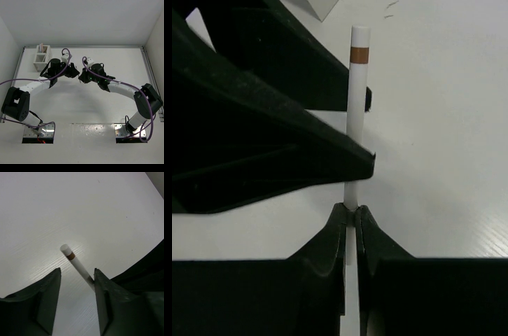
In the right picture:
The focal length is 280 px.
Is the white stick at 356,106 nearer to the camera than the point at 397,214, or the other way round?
The white stick at 356,106 sits closer.

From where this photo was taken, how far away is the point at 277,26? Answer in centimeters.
Roughly 12.4 centimeters.

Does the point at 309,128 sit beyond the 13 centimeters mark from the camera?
no

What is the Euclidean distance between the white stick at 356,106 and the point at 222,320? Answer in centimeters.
~10.3 centimeters

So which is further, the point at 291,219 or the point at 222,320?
The point at 291,219 is the farther one.

